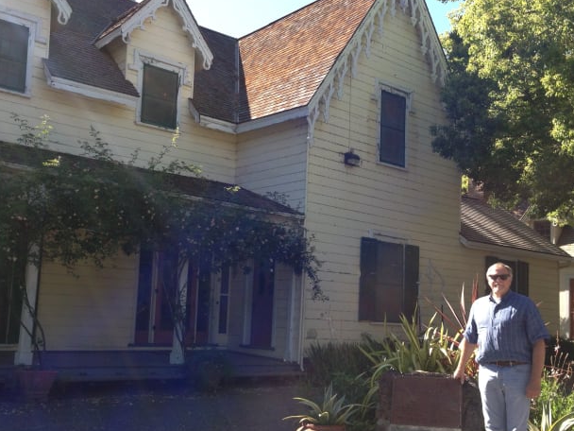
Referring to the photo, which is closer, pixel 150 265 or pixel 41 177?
pixel 41 177

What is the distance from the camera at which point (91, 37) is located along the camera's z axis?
14.3 metres

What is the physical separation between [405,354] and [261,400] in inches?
172

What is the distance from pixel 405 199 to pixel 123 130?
6.12 metres

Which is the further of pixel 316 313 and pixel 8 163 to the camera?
pixel 316 313

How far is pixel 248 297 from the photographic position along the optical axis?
46.7ft

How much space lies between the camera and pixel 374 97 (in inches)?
583

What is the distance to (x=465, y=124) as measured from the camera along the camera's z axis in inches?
567

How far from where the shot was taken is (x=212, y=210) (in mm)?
11169

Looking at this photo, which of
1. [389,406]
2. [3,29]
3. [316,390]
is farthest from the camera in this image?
[3,29]

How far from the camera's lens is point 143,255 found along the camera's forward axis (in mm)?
13369

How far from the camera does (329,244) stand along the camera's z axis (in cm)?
1364

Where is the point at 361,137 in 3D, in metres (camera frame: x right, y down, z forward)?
(1.53, -1.60, 14.47)

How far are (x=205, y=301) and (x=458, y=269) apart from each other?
619 centimetres

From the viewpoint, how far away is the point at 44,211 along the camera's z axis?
30.5ft

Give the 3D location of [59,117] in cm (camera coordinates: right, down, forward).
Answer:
(-406, -174, 1255)

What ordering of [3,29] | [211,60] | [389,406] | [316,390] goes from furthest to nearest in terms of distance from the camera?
[211,60] → [3,29] → [316,390] → [389,406]

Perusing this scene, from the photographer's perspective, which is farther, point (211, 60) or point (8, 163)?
point (211, 60)

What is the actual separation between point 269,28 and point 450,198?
6.18 m

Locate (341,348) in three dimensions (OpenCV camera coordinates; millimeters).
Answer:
(1001, 2446, 12809)

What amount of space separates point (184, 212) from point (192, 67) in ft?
15.7

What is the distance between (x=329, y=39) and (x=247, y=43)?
380 cm

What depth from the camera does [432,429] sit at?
5944 mm
